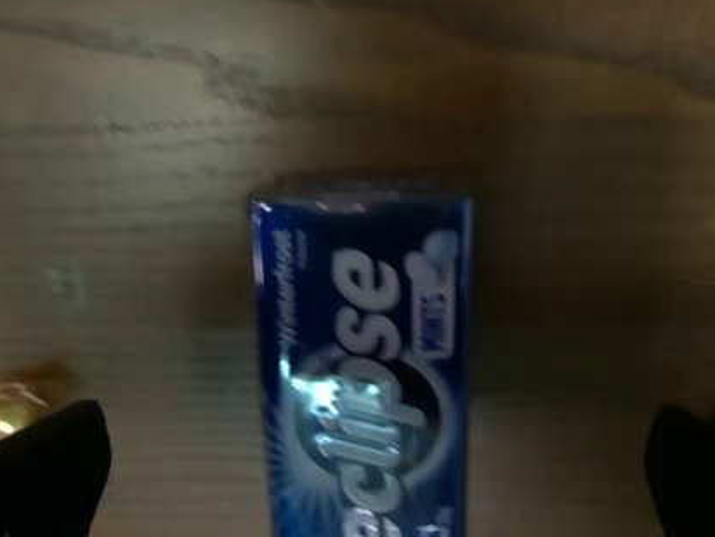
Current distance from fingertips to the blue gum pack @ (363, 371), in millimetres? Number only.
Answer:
9
